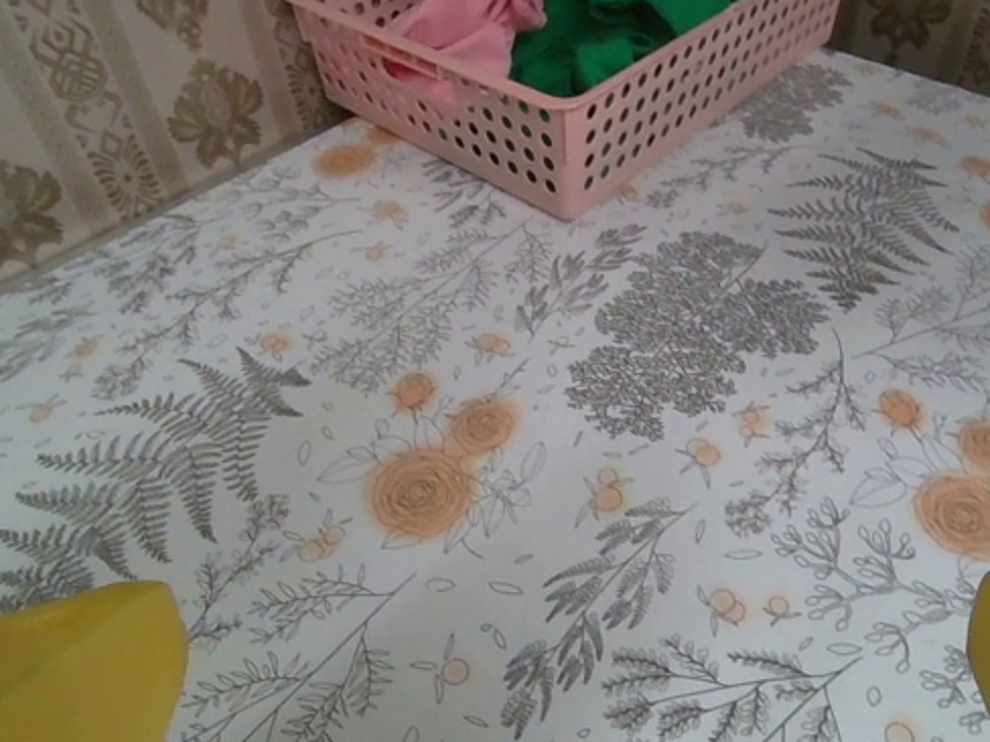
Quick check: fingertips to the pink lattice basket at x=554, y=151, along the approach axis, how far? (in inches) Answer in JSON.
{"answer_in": 13.6}
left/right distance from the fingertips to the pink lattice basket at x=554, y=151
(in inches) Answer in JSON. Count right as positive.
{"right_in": -0.2}
